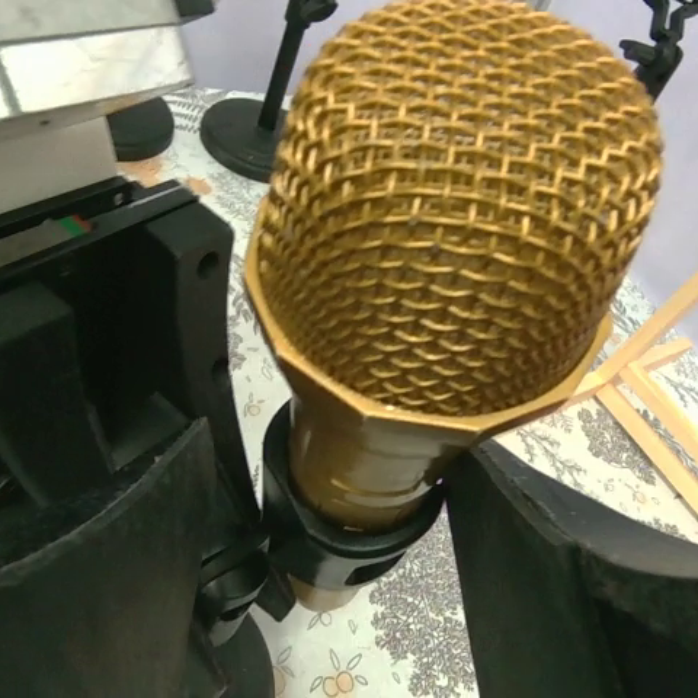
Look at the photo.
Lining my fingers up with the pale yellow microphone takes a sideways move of 1.5 centimetres to the right.
